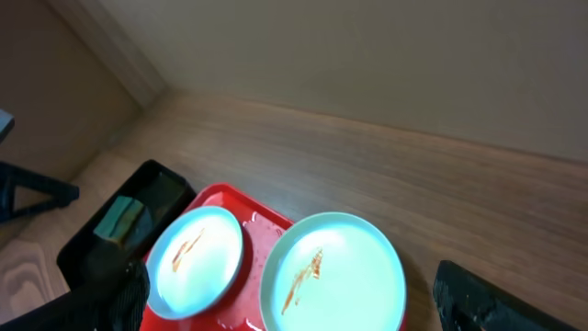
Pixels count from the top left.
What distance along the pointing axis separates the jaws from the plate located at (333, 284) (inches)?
It's 8.0 inches.
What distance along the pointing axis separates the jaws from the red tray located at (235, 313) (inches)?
It's 8.4 inches.
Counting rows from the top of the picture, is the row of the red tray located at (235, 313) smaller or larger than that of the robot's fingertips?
The row number is larger for the red tray located at (235, 313).
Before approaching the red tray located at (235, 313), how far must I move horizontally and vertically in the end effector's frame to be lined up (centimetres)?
It's 7.8 centimetres left and 28.7 centimetres down in the gripper's frame.
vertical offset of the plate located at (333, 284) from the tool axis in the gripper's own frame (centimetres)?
The TCP, moving up or down in the tool frame to center on the plate located at (333, 284), needs to go 21.9 centimetres down.
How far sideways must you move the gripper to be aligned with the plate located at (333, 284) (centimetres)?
I'd say 5.2 centimetres right.
